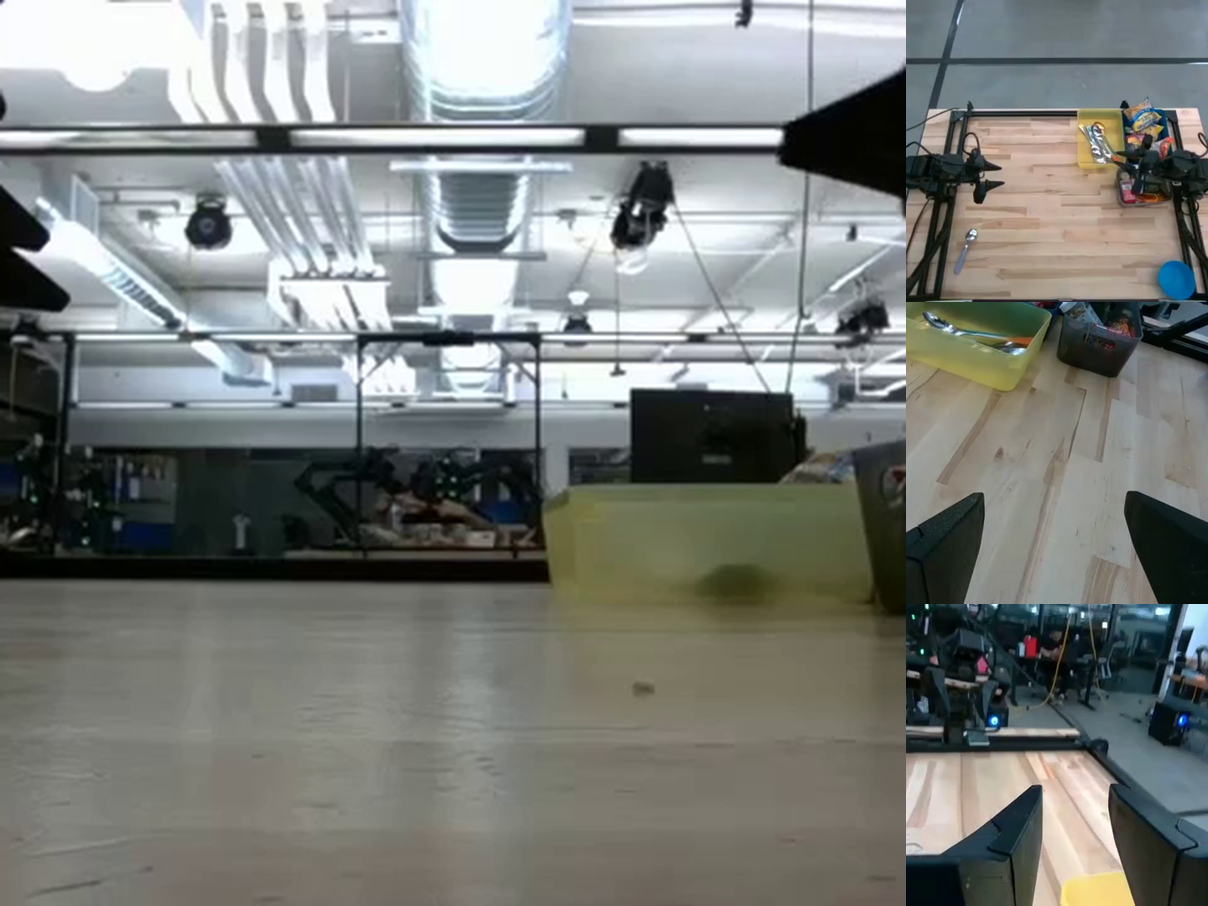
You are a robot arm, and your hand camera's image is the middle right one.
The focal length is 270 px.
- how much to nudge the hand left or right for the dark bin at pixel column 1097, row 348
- 4.0 in right
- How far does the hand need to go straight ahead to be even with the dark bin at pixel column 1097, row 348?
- Roughly 16.0 in
